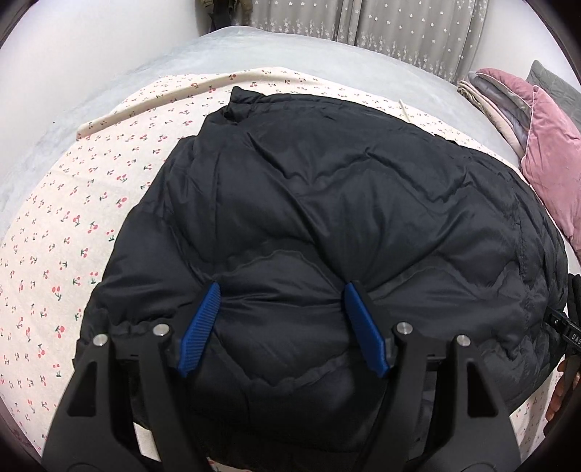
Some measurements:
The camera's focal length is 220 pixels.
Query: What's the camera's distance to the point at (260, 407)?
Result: 8.0 cm
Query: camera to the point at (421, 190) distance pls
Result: 12.1 cm
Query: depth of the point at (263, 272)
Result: 11.2 cm
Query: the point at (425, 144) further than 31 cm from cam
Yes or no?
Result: no
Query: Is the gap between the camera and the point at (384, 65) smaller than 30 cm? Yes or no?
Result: no
